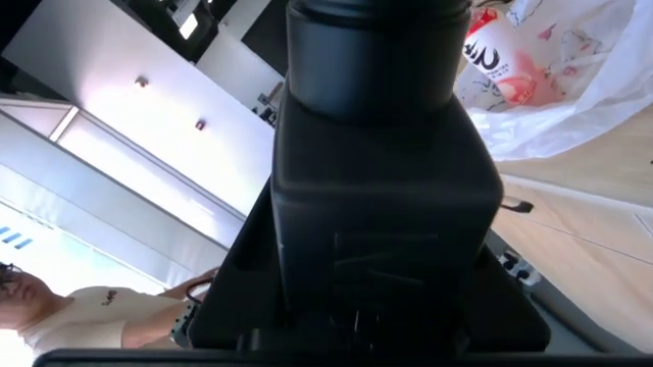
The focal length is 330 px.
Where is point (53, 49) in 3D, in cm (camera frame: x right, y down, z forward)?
(-309.8, -153.0, 374.0)

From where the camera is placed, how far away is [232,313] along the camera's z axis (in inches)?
2.71

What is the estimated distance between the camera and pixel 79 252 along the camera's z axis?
9.227 feet

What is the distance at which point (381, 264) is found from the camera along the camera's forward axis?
0.062 meters

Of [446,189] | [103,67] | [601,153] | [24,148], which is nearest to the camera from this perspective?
[446,189]

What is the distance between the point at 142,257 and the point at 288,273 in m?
3.386

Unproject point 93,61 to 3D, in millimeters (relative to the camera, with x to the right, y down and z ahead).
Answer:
(-2731, -1435, 3861)

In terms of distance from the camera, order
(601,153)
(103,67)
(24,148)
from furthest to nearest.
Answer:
(103,67) → (24,148) → (601,153)

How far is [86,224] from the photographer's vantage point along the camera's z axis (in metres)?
2.836

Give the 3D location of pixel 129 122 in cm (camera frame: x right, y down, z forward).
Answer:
(-238.4, -73.9, 399.4)

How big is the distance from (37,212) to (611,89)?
11.865 feet

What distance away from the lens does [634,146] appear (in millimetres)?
336

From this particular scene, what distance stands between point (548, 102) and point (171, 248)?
124.93 inches

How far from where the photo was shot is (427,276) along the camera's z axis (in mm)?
65

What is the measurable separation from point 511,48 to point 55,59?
4.871m

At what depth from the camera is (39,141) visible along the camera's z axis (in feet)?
8.994

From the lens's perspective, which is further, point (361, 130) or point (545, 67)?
point (545, 67)

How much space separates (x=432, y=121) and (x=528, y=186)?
1.364ft

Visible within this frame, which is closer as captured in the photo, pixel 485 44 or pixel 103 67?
pixel 485 44

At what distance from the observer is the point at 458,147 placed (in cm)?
5.9

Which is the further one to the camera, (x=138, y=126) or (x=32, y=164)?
(x=138, y=126)

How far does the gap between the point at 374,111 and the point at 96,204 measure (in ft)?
11.340

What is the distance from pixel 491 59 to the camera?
444mm
